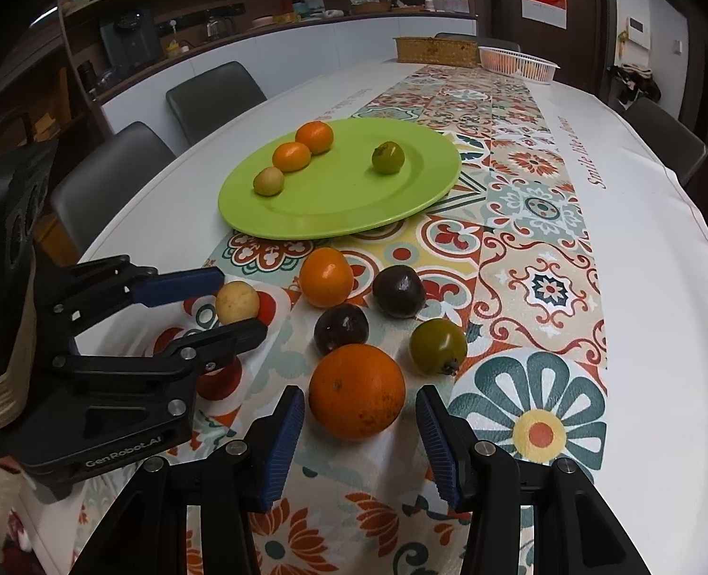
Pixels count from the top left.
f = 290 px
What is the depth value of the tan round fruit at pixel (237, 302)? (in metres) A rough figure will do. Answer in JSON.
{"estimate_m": 0.16}

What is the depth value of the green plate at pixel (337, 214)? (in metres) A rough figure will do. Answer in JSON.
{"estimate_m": 0.21}

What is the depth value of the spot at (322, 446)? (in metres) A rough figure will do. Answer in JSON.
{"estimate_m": 0.12}

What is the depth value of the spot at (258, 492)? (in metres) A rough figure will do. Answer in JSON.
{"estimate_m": 0.06}

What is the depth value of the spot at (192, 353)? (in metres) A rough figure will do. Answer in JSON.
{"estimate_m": 0.11}

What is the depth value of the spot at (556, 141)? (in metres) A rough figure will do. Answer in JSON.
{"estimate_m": 0.29}

